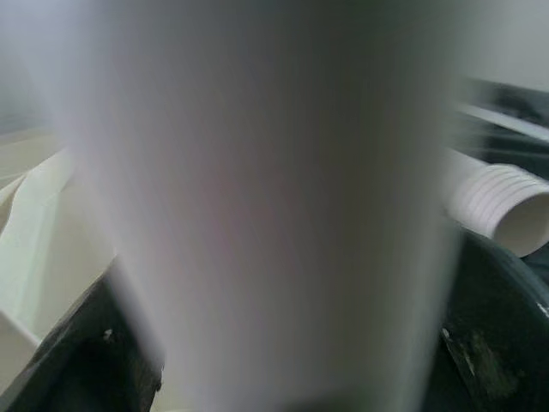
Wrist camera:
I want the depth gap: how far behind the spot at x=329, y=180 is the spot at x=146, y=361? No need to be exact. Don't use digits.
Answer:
two centimetres
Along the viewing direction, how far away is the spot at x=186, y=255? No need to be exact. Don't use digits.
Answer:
six centimetres
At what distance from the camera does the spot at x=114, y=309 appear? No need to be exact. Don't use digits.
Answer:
seven centimetres
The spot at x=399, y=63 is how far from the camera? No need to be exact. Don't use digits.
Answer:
five centimetres
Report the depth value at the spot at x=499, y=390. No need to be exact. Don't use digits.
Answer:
six centimetres
